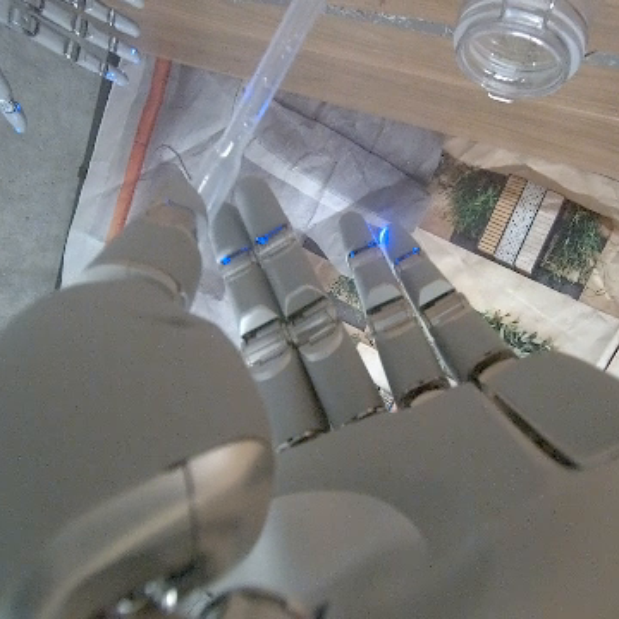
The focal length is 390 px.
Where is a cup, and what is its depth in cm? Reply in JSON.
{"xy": [523, 40], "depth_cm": 21.3}
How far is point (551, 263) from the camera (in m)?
0.581
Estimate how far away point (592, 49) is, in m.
0.329
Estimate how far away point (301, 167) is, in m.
0.718
